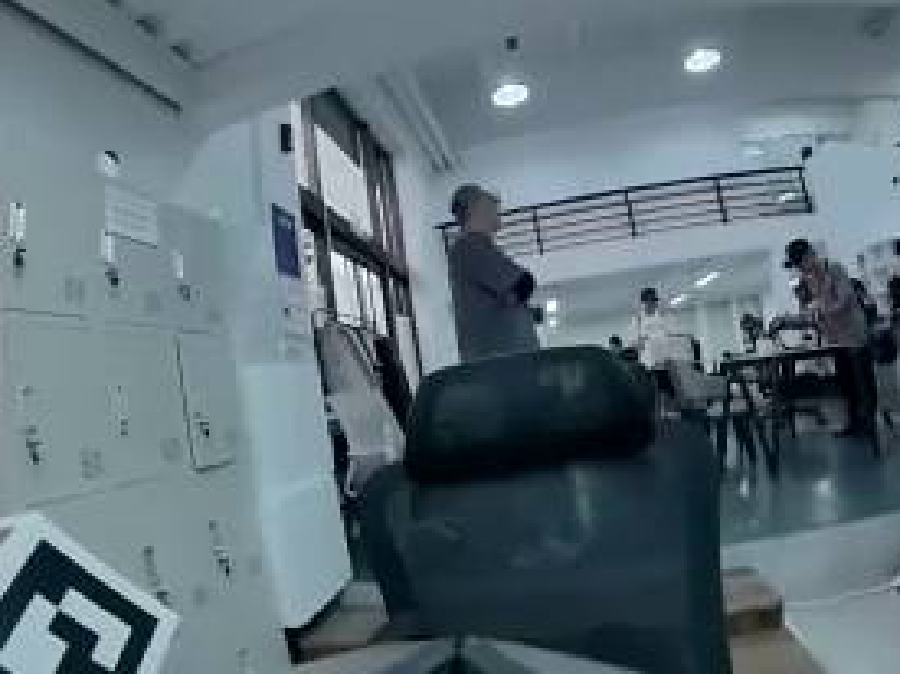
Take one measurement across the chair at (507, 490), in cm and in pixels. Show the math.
Actual size ≈ 47.9 cm
Edges: (391, 467), (718, 533)
Size in pixels = √((718 - 391)² + (533 - 467)²) = 334 px
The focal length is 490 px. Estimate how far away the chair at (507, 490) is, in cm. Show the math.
Depth = focal length × actual size / size in pixels = 490 × 47.9 / 334 = 70.3 cm
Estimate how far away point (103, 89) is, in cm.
160.6
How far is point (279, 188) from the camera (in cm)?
300.3
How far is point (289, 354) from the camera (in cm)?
287.7
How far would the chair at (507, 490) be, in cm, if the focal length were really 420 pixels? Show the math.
Depth = focal length × actual size / size in pixels = 420 × 47.9 / 334 = 60.2 cm
